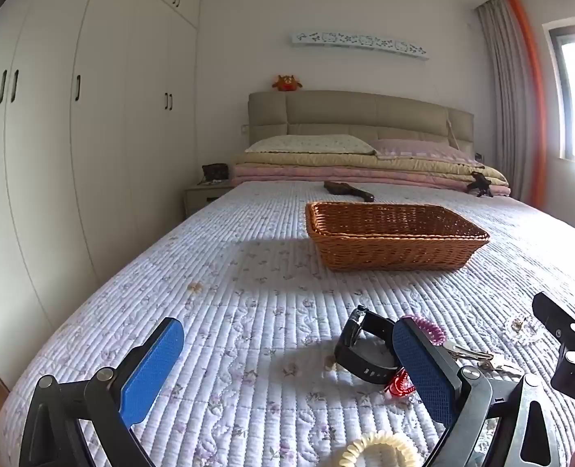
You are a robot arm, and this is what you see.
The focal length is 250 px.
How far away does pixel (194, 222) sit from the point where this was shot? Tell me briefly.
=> The camera is separated from pixel (194, 222) by 0.585 metres.
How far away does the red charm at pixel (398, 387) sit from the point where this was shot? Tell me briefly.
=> The camera is separated from the red charm at pixel (398, 387) by 0.150 metres.
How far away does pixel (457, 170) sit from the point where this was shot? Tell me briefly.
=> The camera is separated from pixel (457, 170) by 1.197 metres.
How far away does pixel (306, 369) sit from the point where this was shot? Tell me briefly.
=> The camera is separated from pixel (306, 369) by 0.185 metres.
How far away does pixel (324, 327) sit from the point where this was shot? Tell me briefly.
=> The camera is separated from pixel (324, 327) by 0.234 metres.
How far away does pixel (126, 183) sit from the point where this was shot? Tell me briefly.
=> The camera is separated from pixel (126, 183) by 1.135 metres.
